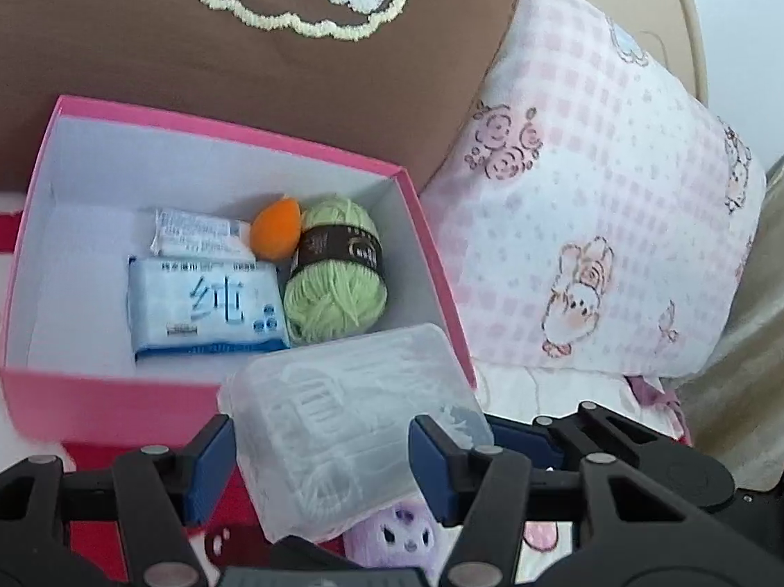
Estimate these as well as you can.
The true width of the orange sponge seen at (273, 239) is 3.9 centimetres.
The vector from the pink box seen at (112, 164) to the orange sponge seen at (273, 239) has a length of 14.1 centimetres.
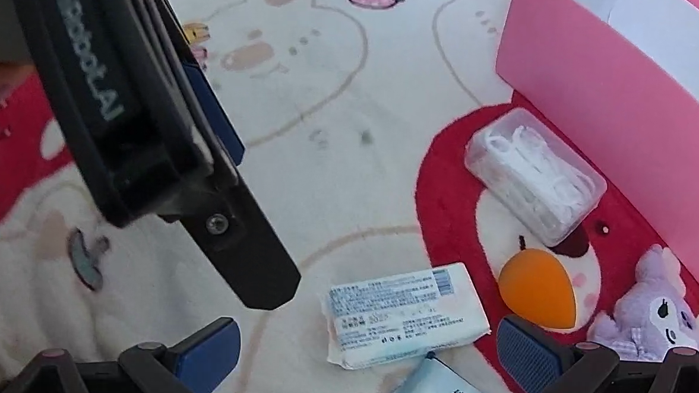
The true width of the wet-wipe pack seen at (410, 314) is 4.4 centimetres.
